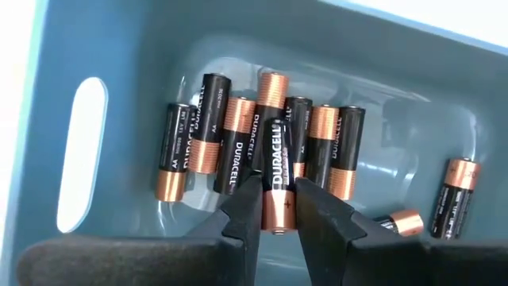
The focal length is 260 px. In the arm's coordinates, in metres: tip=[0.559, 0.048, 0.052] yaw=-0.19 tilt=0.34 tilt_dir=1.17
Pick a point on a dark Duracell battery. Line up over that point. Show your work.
Dark Duracell battery: at (463, 171)
Where the gripper would land: (280, 190)
Error right in the image ≈ 0.103 m
Error up in the image ≈ 0.006 m
Image right, in the arm's axes = (cos(yaw), sin(yaw)) = (cos(-0.19), sin(-0.19)) = (0.982, -0.189)
Image up, in the arm's axes = (-sin(yaw), cos(yaw)) = (0.189, 0.982)
Move = error right · image right + error up · image up = 0.103 · (0.982, -0.189) + 0.006 · (0.189, 0.982) = (0.102, -0.014) m
New position = tip + move = (0.559, 0.048) + (0.102, -0.014) = (0.661, 0.034) m
Length of the move = √(0.102² + (-0.014)²) = 0.103 m
Lined up already (within 0.02 m)? 0.103 ≥ 0.02, so no
